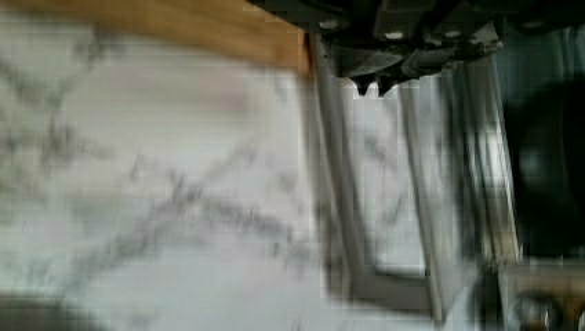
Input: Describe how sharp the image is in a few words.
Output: Blurry, with noticeable motion blur.
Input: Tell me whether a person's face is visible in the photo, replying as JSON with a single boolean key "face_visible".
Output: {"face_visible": false}
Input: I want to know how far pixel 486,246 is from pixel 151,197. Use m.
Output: Best guess: 0.310 metres.
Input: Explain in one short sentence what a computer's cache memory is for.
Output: Cache memory keeps frequently used data close to the processor so it can be accessed faster.
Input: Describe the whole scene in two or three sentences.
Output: A white surface with grey marble-like veining fills much of the view, with a wooden edge along the upper left. Dark gripper fingers reach in from the top, above a grey frame-like object with a pale, veined area inside it. Dark and shiny items sit along the right side, and the picture is blurred.
